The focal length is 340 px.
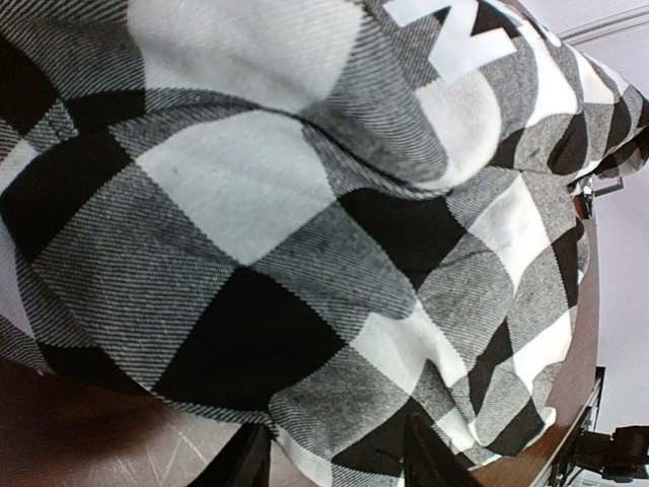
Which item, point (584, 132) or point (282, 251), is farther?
point (584, 132)

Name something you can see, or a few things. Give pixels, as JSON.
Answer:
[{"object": "hem", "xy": [335, 446]}]

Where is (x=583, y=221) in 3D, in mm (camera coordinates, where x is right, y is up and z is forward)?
(393, 50, 436)

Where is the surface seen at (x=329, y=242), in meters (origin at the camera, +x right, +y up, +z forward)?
(-0.001, 0.003, 0.096)

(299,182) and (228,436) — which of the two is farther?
(228,436)

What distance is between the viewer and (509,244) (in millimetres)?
131

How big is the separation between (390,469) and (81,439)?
116 millimetres

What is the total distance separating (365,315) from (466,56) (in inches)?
3.30

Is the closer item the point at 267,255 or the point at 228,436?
the point at 267,255

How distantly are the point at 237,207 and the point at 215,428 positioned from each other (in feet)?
0.291

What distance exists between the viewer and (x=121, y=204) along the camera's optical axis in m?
0.068

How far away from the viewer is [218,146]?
0.077m

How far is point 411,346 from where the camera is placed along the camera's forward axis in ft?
0.363

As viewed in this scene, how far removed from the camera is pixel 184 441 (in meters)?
0.108

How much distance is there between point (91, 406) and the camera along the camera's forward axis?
0.294 feet

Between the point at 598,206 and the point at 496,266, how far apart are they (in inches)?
23.65

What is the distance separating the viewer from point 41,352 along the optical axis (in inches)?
2.46

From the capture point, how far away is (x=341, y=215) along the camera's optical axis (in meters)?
0.099
